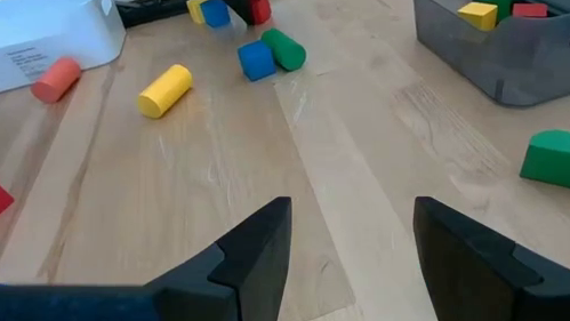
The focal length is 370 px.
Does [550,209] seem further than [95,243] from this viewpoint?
No

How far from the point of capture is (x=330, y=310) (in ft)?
0.68

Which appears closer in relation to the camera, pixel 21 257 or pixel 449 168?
pixel 449 168

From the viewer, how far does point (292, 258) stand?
0.783ft

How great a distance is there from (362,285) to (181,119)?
25.5cm

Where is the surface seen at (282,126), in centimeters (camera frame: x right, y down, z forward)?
(-0.1, -3.2, 34.3)

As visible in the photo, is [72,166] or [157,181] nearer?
[157,181]

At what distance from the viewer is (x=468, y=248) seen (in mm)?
70

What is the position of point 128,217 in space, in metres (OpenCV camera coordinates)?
(-0.120, 0.044, 0.298)

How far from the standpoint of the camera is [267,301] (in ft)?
0.26

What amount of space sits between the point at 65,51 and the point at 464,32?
479 millimetres

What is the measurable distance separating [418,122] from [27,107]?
45.9cm

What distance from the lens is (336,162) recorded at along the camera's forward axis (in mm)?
293

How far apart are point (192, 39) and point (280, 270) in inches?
20.06

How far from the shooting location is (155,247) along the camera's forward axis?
0.27 meters

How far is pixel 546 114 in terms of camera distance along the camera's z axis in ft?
0.92

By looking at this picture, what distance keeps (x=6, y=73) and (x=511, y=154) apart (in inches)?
23.16

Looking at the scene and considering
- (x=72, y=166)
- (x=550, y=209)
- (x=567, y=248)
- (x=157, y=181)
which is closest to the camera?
(x=567, y=248)

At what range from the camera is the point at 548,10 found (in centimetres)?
36.2

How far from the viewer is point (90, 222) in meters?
0.30

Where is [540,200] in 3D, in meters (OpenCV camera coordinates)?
(0.167, 0.026, 0.227)

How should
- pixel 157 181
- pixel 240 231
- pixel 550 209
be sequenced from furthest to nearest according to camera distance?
1. pixel 157 181
2. pixel 550 209
3. pixel 240 231

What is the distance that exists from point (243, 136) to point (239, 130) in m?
0.01
